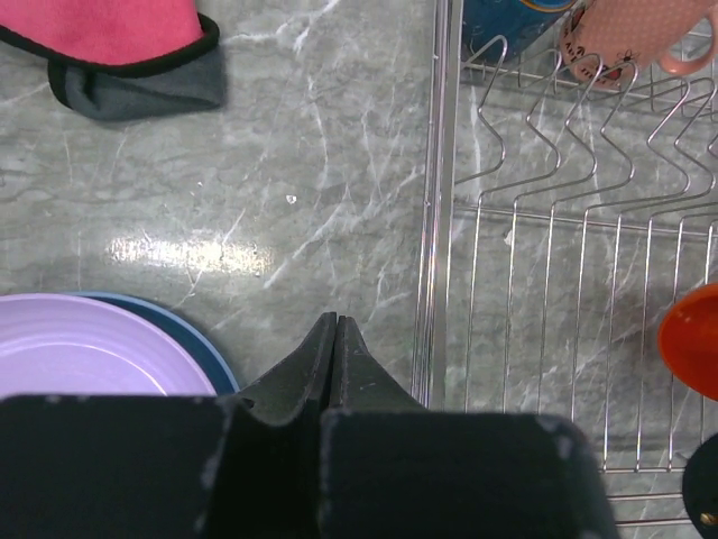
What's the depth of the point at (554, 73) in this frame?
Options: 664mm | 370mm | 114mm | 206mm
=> 370mm
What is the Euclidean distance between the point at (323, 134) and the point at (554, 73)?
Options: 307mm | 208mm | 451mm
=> 208mm
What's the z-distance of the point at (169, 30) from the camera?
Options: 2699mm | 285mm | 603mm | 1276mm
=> 285mm
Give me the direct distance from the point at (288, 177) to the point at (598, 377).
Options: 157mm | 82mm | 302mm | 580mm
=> 302mm
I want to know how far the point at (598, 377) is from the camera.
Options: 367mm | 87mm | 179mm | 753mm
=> 367mm
